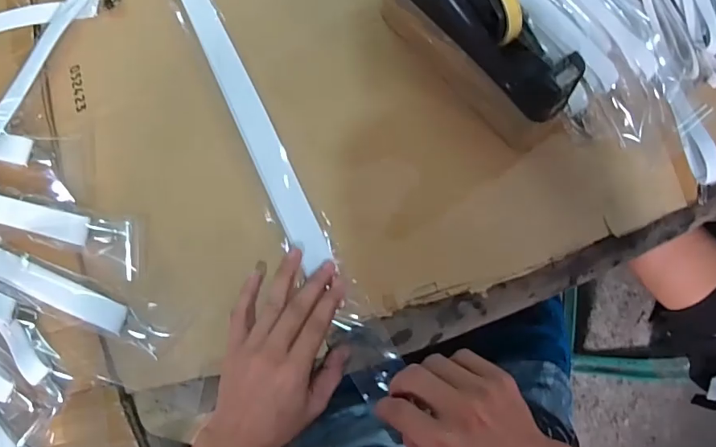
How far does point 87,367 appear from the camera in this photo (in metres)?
0.378

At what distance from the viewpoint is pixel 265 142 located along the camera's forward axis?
0.419 metres

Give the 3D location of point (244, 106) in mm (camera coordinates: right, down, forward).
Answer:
(-99, -105, 426)

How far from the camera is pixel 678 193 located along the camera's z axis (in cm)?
44.1

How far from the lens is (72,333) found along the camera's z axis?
0.378 m

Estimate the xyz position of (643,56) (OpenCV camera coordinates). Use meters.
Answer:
(0.308, -0.173, 0.441)

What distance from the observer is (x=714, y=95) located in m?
0.462

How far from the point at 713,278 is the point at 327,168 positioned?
50.7cm

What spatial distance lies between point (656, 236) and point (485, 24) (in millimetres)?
277

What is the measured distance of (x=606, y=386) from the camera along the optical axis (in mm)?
1158

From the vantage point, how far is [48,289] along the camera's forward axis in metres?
0.379

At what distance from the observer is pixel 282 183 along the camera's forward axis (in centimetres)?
41.1

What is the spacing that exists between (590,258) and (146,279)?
1.322 feet

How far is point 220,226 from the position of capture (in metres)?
0.413

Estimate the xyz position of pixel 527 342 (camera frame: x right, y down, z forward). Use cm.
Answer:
(19.0, 12.8, 51.4)
